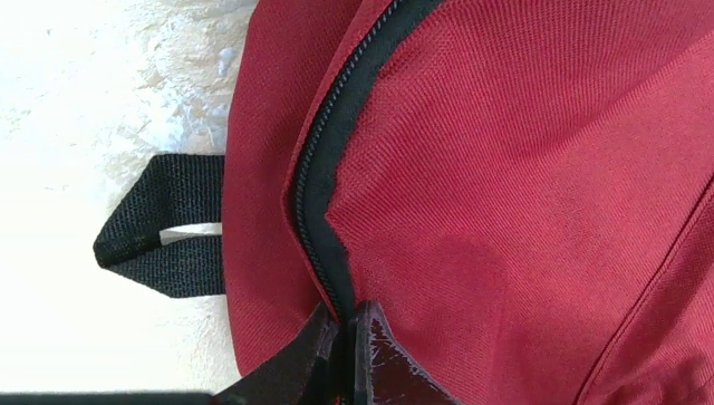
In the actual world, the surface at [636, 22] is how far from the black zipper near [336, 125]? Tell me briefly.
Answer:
roughly 10.6 centimeters
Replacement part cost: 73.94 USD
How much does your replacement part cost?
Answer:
The replacement part costs 73.94 USD.
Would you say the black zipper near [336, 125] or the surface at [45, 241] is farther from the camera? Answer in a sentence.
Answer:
That would be the surface at [45, 241].
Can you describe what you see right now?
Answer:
I see a red fabric item with a black zipper and a black webbing loop lying on a pale surface, with dark gripper fingers at the bottom next to the zipper.
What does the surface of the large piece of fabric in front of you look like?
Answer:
It has a fine, ribbed woven texture.
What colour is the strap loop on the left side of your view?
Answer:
The strap loop is black.
